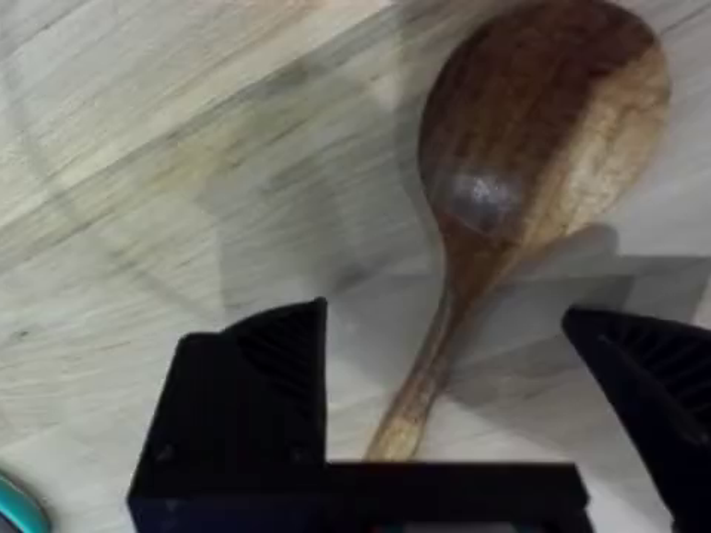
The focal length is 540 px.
farther target (the surface at <467, 40>, the surface at <3, 267>) - the surface at <3, 267>
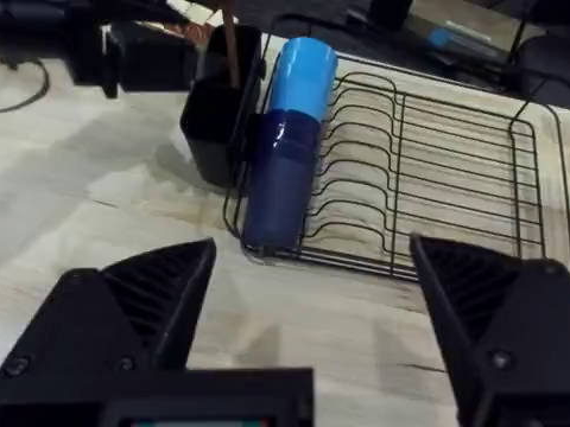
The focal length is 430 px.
farther target (the surface at <377, 203>, the surface at <109, 71>) - the surface at <377, 203>
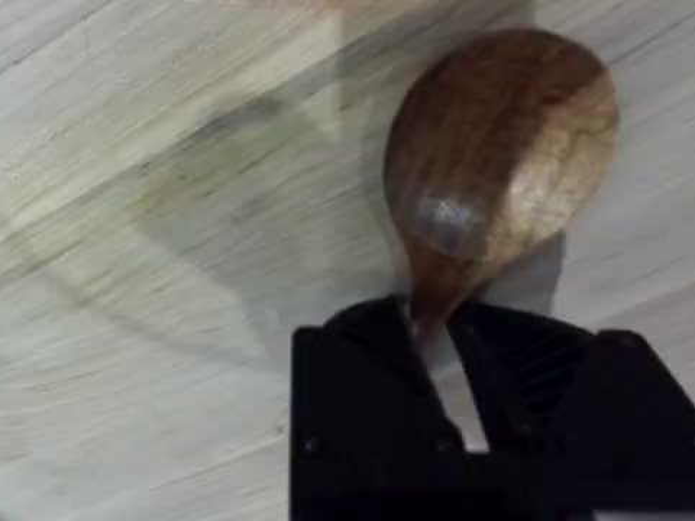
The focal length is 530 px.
farther target (the surface at <113, 366>, the surface at <423, 32>) - the surface at <113, 366>
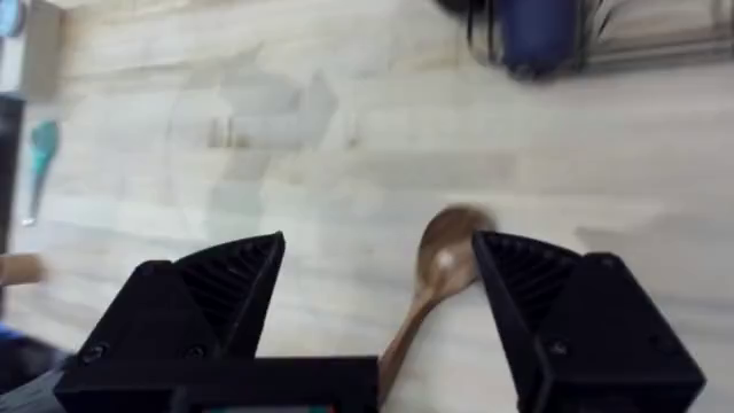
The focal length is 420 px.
farther target (the surface at <143, 104>, the surface at <360, 302>) - the surface at <143, 104>
